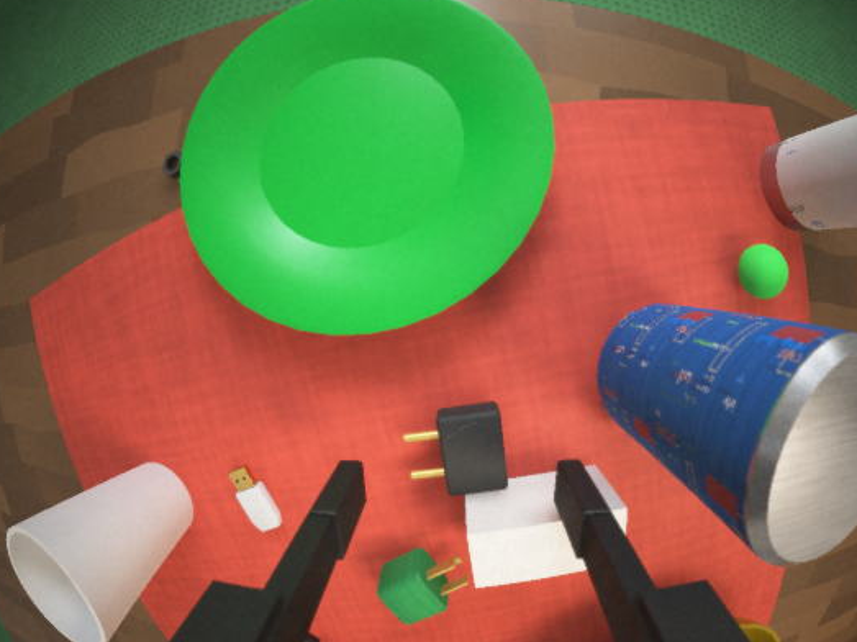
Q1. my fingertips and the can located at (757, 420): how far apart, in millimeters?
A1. 106

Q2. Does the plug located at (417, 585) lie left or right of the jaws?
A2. left

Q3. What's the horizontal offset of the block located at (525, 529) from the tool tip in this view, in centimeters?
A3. 2.6 right

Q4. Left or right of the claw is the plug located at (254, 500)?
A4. left

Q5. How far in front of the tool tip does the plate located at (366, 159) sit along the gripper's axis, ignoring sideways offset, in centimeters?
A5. 4.5

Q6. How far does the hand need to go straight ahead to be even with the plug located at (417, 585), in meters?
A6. 0.014

